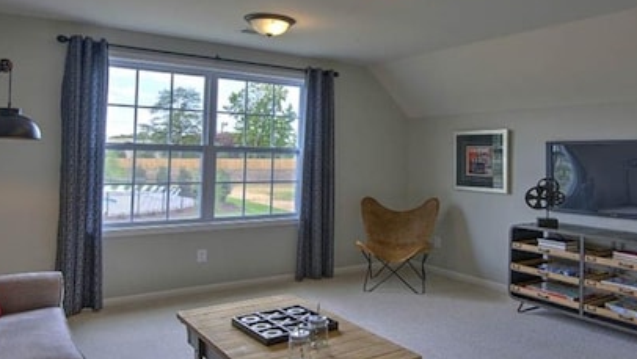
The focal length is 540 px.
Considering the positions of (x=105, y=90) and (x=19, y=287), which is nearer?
(x=19, y=287)

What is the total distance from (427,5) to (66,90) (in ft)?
9.33

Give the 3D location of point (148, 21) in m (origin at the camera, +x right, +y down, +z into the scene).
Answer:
(-1.28, -1.22, 4.24)

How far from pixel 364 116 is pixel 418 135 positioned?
0.69 m

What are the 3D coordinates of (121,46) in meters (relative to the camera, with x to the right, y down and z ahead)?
(-1.60, -1.10, 4.60)

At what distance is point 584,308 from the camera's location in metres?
3.84

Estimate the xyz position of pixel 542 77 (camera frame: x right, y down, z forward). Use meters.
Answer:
(1.88, -0.86, 4.32)

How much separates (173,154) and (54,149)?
92cm

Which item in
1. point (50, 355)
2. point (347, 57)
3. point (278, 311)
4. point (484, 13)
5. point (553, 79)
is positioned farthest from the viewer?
point (347, 57)

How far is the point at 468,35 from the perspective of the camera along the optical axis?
417 cm

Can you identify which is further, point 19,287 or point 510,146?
point 510,146

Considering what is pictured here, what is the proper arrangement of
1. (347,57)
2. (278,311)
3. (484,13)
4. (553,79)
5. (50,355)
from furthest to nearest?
(347,57), (553,79), (484,13), (278,311), (50,355)

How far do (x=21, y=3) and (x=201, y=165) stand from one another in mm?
1887

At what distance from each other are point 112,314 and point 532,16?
12.6 feet

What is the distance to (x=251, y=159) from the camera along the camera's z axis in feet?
17.6

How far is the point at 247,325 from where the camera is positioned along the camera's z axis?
107 inches

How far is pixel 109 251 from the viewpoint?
186 inches

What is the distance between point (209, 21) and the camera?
4.14m

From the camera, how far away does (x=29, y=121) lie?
3367mm

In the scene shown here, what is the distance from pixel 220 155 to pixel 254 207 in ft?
2.04

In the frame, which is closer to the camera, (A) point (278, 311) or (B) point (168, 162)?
(A) point (278, 311)

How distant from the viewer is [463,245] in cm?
550

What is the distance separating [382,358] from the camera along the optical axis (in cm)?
231
